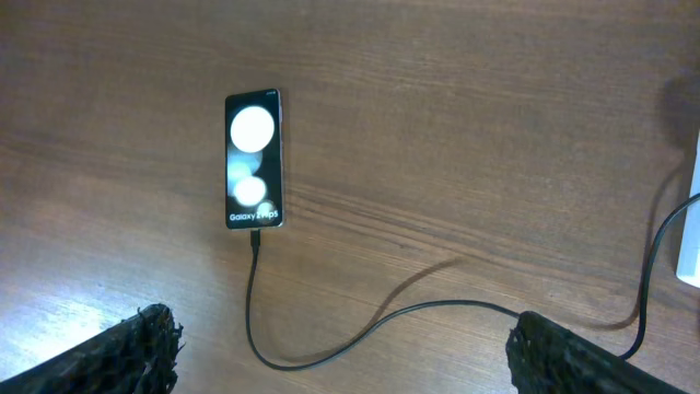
1. does the gripper need to shift right to line up with the phone at pixel (254, 108)
No.
2. does the gripper need to shift right to line up with the long thin black charger
Yes.
3. Along the tool's pointing axis, how far past the tip is the long thin black charger (m)? Leave out the unit.
0.205
4. Forward distance along the gripper's pointing direction, fingertips to the phone at pixel (254, 108) (m)? Leave out the unit.
0.357
